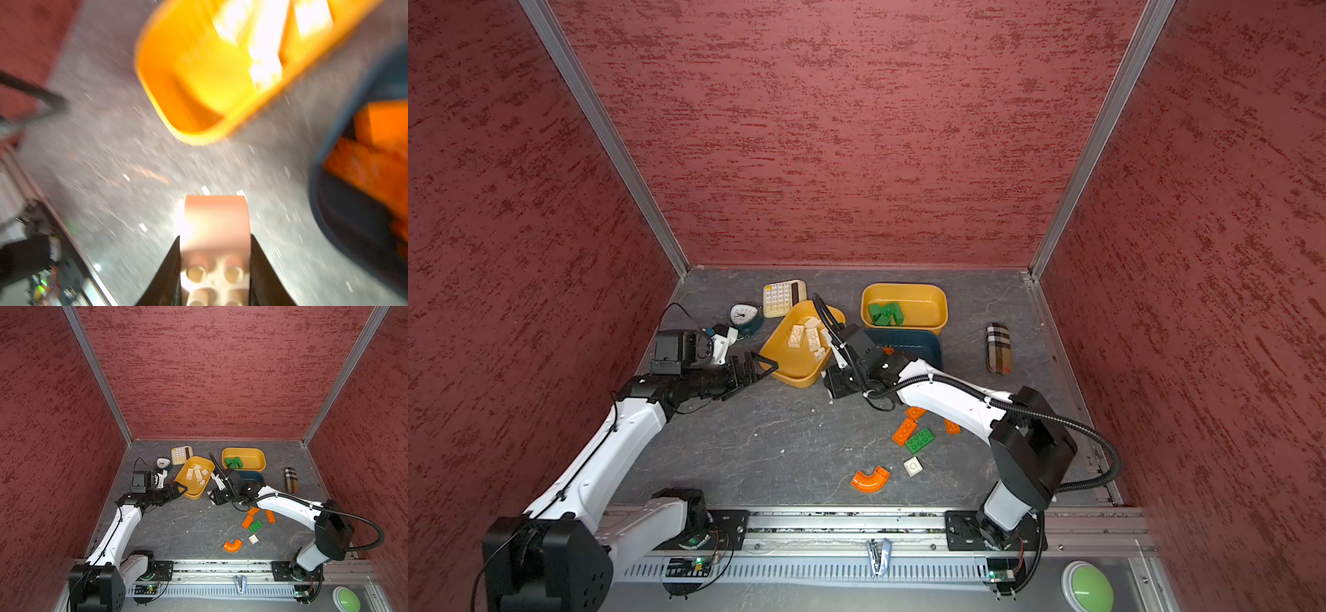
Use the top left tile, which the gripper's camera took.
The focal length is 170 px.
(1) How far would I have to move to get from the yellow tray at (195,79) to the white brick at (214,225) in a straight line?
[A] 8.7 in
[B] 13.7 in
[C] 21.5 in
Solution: A
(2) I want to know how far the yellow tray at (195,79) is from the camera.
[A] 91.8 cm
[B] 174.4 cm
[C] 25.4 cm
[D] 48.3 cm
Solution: C
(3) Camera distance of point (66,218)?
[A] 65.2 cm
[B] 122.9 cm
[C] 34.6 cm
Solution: C
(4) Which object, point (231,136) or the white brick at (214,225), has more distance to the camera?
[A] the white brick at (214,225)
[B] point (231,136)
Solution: B
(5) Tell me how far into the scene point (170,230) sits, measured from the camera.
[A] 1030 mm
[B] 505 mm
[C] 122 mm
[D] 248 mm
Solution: D
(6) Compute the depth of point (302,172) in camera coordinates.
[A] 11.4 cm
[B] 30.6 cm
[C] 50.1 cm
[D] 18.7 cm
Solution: D
